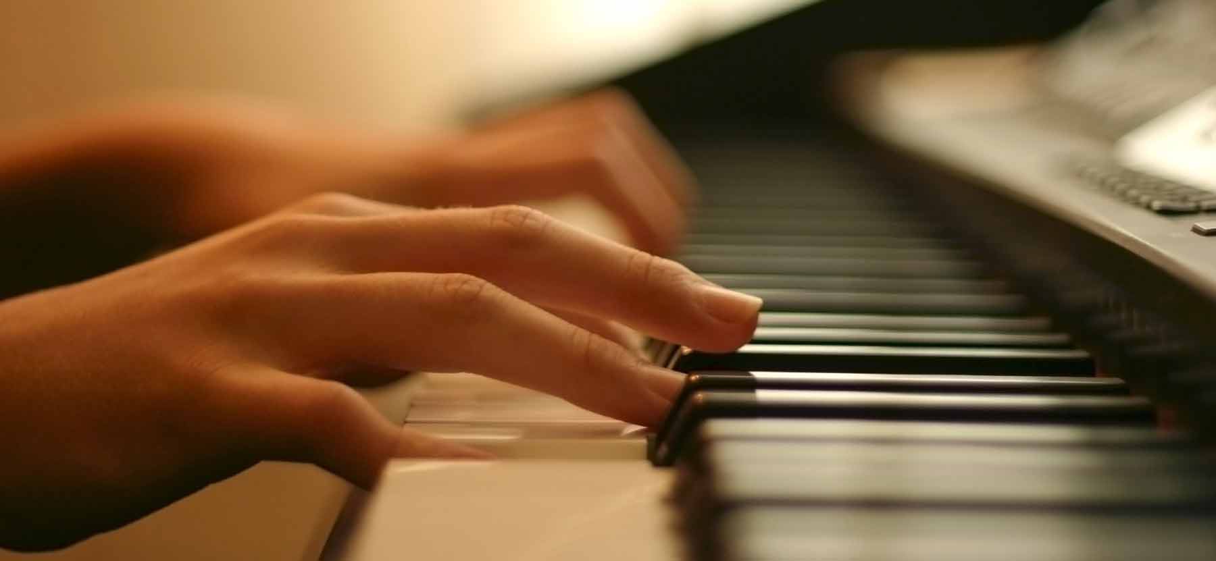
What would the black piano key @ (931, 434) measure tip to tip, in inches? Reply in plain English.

The maximum extent of the black piano key @ (931, 434) is roughly 3.5 inches.

